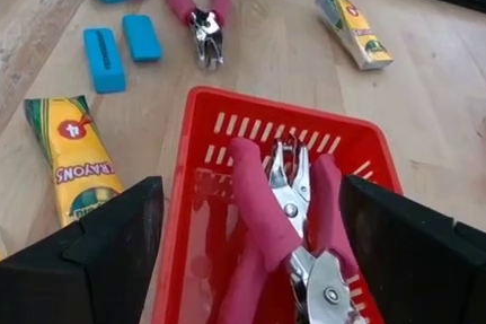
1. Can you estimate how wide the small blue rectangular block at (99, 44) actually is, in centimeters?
2.1cm
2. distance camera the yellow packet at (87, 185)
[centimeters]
18.3cm
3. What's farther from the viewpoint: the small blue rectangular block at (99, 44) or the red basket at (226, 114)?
The small blue rectangular block
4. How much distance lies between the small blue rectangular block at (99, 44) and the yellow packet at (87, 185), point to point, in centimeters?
12.5cm
